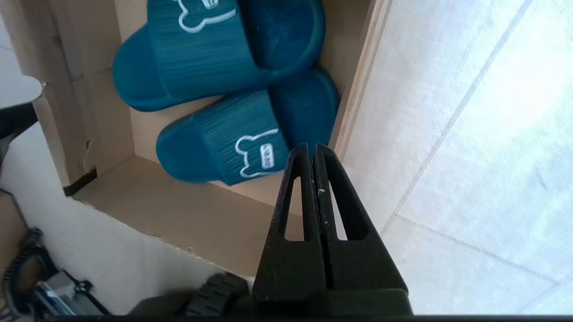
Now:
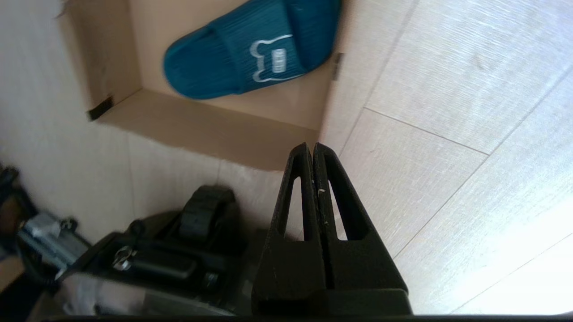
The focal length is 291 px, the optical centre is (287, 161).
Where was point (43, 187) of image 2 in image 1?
[62, 248]
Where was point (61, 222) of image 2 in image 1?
[77, 282]
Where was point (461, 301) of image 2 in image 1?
out of view
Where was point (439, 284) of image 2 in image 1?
out of view
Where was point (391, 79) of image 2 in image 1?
[427, 188]
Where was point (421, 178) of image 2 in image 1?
[466, 296]
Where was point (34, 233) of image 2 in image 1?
[48, 294]
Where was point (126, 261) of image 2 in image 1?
out of view
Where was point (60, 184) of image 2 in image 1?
[77, 248]
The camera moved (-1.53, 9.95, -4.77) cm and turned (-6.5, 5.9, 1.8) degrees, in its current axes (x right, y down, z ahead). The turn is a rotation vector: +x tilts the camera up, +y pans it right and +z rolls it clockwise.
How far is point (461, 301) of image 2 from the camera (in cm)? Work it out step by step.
In image 1: out of view, so can't triangulate
Depth: about 62.4 cm
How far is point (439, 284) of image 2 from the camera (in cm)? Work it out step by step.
In image 1: out of view, so can't triangulate
Depth: about 60.8 cm
